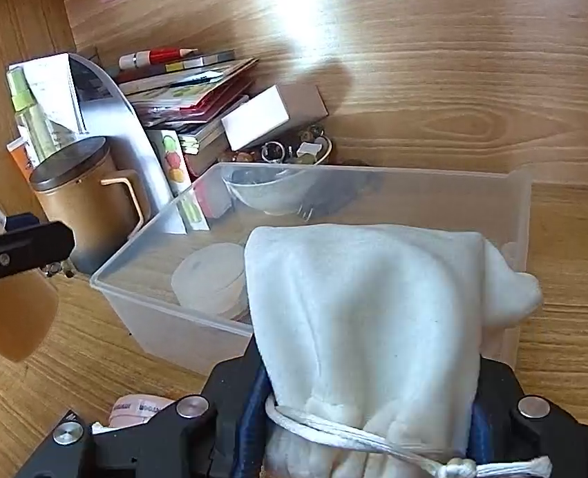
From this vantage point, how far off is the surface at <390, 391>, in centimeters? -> 8.0
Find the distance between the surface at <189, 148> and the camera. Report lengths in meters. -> 0.377
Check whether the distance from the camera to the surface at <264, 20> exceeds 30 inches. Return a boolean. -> false
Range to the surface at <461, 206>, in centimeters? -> 27.9
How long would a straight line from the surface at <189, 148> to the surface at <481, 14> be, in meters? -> 0.281
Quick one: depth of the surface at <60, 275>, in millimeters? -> 425
